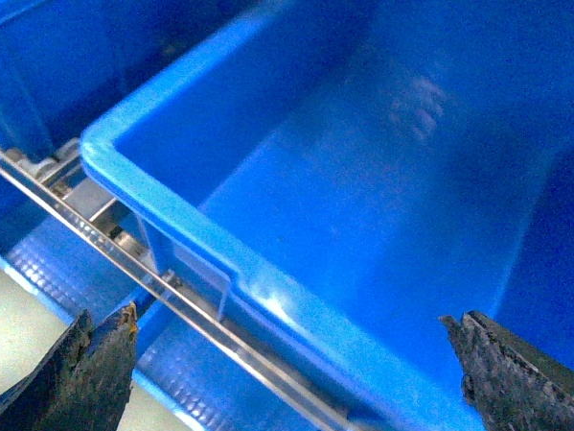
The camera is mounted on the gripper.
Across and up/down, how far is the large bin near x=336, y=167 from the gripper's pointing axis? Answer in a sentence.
The in-plane displacement from the gripper axis to the large bin near x=336, y=167 amounts to 7.0 cm right and 8.3 cm down.
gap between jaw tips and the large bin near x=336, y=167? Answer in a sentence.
The distance separating the large bin near x=336, y=167 from the fingertips is 36.1 cm.
